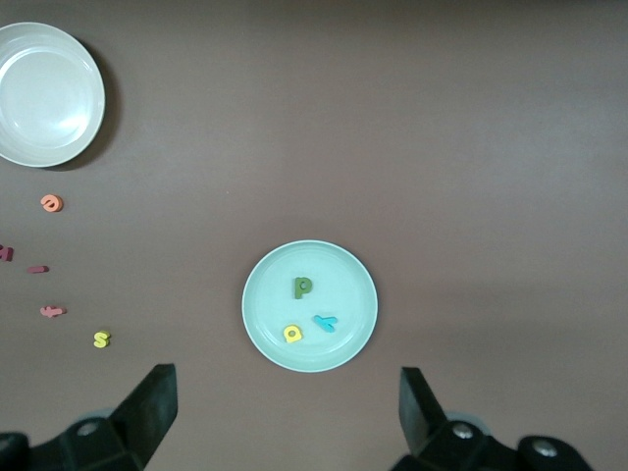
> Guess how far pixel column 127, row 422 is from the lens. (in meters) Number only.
0.113
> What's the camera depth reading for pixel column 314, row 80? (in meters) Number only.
0.552
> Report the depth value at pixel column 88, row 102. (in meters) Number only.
0.557
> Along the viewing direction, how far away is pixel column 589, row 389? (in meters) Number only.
0.581
